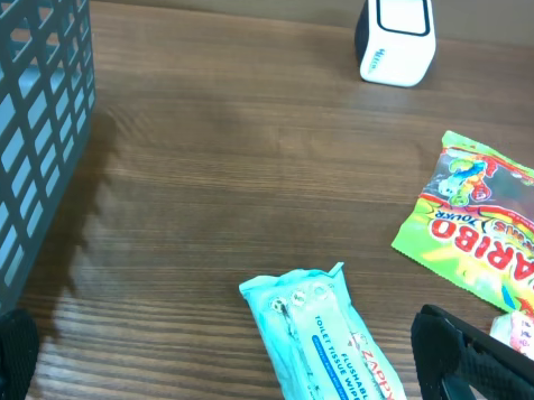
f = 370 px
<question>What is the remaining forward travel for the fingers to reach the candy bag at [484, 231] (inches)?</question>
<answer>Around 8.3 inches.</answer>
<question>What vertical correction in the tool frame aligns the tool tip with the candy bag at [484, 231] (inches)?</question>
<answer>3.9 inches down.</answer>
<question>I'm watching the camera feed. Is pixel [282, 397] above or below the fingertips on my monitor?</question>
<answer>Below.</answer>
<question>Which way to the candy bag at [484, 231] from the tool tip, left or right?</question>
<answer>Right.</answer>
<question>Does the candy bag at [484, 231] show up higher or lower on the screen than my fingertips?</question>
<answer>Higher.</answer>
